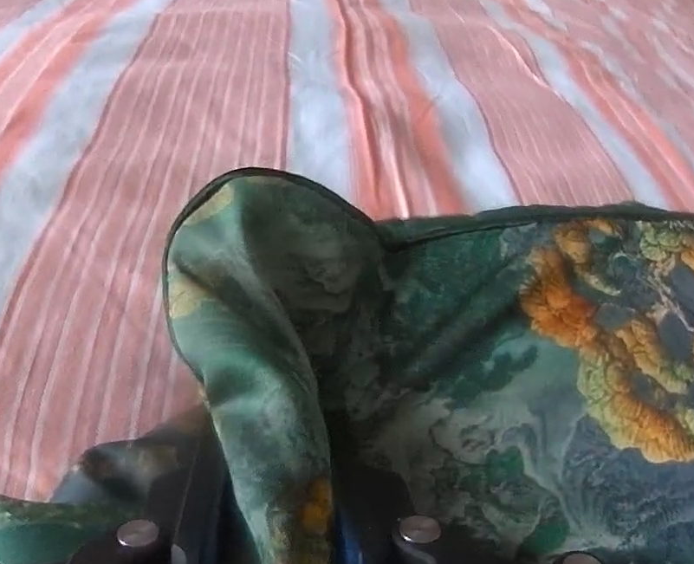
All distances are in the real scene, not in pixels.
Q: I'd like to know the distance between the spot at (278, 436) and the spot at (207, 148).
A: Just about 14.1 centimetres.
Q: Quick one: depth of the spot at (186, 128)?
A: Its depth is about 20.3 centimetres.
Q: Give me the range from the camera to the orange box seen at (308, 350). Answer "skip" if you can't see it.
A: skip
